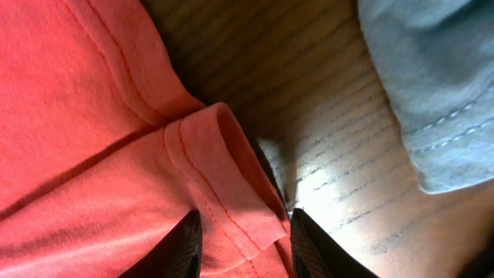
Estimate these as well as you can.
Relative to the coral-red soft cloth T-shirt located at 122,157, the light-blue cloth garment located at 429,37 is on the right in the image.
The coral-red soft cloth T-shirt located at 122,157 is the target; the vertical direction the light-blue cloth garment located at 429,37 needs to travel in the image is down.
